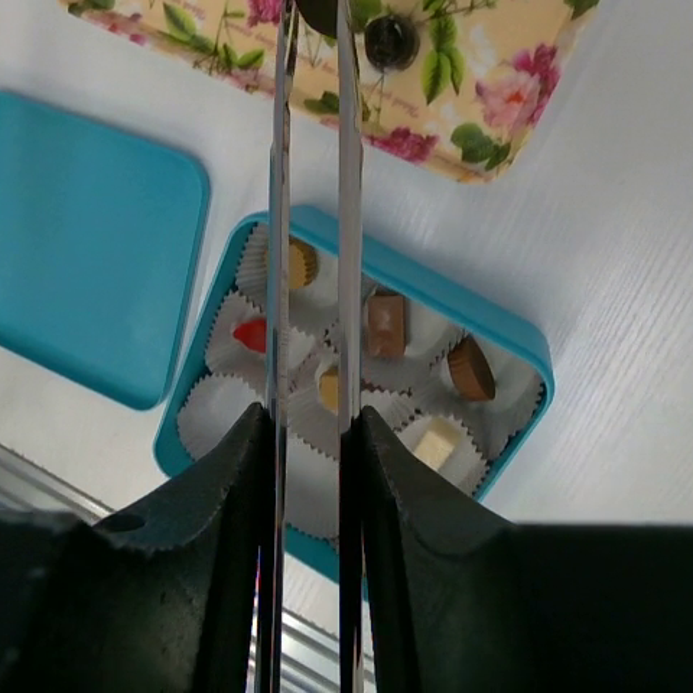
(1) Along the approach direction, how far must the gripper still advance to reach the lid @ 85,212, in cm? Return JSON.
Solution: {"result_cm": 23.5}
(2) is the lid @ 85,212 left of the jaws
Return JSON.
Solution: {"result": true}
